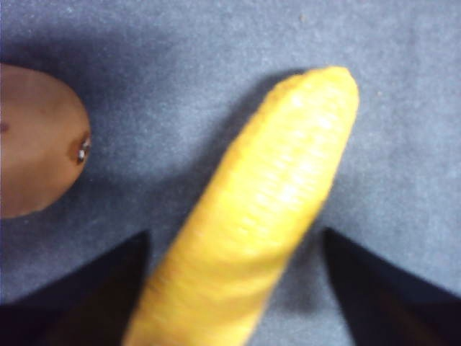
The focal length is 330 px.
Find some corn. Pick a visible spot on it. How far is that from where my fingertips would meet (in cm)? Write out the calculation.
Where the fingertips would meet: at (235, 239), depth ≈ 13.3 cm
Corn: at (274, 201), depth ≈ 10.5 cm
Forward = object depth − fingertip depth = 10.5 − 13.3 = -2.8 cm
Right of the fingertips ≈ 1.3 cm
Down from the fingertips ≈ -1.8 cm
Distance = √(forward² + right² + down²) = √((-2.8)² + 1.3² + (-1.8)²) = 3.6 cm
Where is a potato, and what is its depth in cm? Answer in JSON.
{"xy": [35, 141], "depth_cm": 10.4}
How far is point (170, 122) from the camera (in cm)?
14.1
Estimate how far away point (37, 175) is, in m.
0.107
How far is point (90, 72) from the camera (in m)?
0.140
